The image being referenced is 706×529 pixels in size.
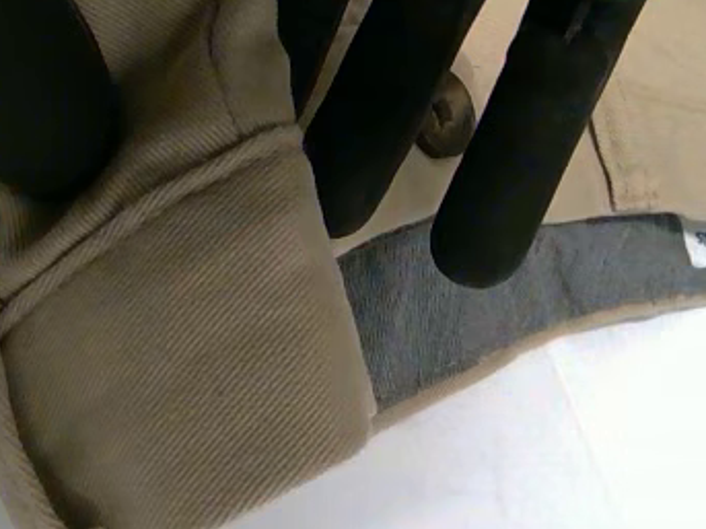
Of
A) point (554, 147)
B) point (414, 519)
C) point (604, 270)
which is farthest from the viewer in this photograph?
point (604, 270)

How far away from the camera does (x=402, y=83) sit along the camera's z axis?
0.134 metres

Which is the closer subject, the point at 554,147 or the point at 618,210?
the point at 554,147

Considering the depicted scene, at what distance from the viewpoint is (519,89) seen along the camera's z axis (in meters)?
0.126

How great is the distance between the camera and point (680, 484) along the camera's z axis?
220 millimetres

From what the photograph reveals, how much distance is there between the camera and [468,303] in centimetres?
19.4

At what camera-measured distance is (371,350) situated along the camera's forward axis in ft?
0.565

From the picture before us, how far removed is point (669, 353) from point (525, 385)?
0.195 ft

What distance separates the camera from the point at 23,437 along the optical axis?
0.111 meters

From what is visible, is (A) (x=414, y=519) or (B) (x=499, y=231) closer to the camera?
(B) (x=499, y=231)

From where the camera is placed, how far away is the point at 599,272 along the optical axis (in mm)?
225

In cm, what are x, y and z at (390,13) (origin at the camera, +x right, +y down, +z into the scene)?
(0.6, -4.0, 13.3)

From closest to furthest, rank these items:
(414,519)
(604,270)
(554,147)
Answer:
(554,147) < (414,519) < (604,270)

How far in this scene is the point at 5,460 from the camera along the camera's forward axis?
110 mm

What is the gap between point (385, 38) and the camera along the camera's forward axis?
0.437 feet

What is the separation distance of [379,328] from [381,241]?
0.067 ft

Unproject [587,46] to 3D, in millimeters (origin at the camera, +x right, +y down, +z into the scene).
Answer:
(33, -32, 123)

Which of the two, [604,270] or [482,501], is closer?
[482,501]

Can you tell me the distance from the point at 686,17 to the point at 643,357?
0.448 ft

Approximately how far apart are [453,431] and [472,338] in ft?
0.076

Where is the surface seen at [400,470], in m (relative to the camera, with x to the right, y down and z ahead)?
(0.009, 0.041, 0.166)

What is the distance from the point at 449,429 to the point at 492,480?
0.049ft

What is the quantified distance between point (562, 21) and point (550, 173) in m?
0.022
